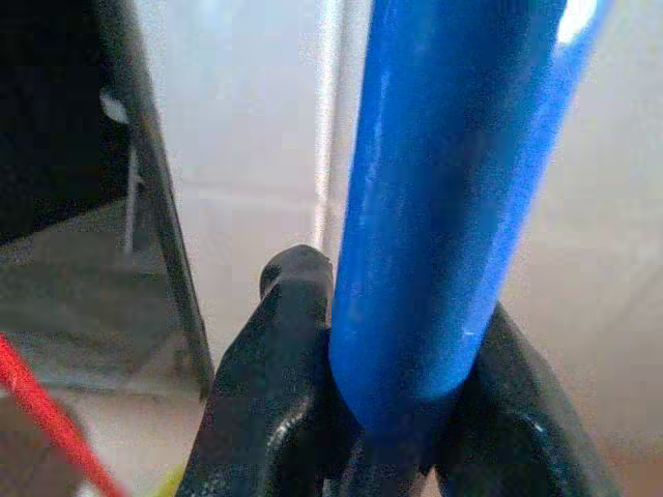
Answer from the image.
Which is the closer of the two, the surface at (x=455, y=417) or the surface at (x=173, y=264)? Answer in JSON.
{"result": "surface at (x=455, y=417)"}

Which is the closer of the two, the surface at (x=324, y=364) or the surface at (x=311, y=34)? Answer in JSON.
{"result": "surface at (x=324, y=364)"}

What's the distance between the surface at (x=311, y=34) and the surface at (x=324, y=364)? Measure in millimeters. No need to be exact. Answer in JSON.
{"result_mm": 305}

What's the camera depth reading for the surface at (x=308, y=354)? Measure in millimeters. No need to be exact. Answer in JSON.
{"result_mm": 61}

